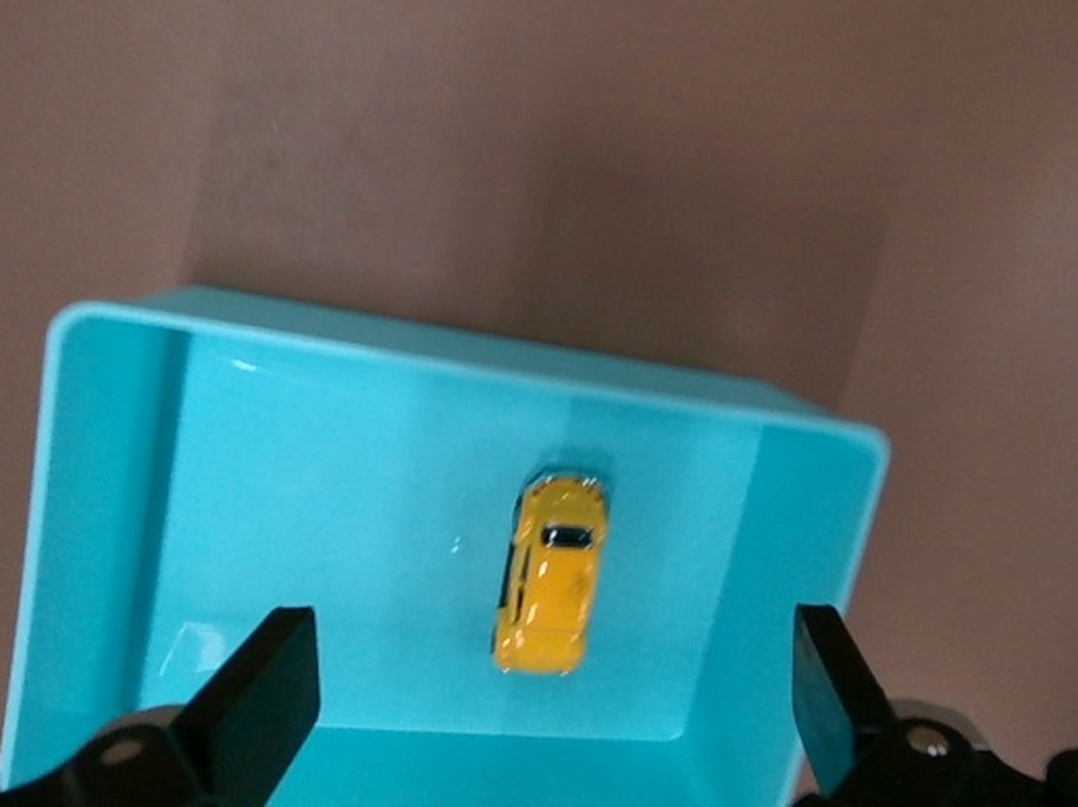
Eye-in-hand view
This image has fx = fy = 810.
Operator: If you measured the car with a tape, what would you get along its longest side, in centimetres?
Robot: roughly 9.9 cm
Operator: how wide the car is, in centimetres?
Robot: roughly 4.5 cm
